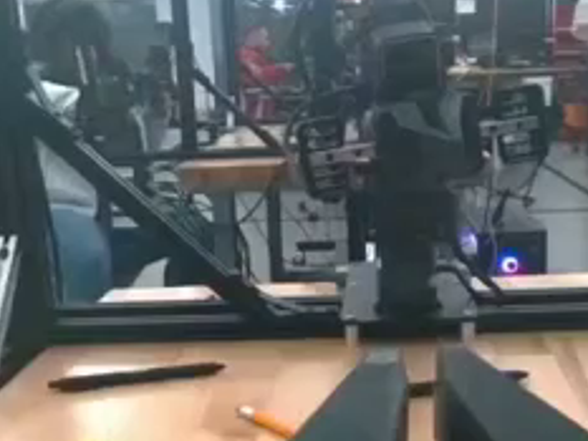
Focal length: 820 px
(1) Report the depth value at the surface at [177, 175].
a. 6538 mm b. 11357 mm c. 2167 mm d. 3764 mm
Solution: c
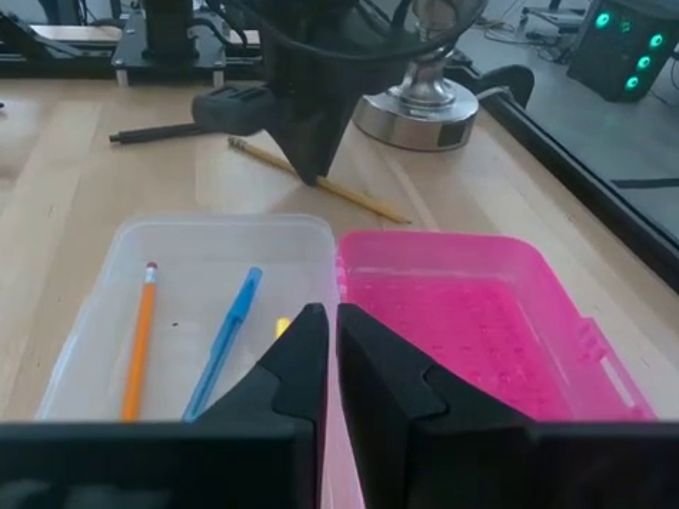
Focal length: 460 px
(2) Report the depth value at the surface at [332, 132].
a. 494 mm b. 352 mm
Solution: b
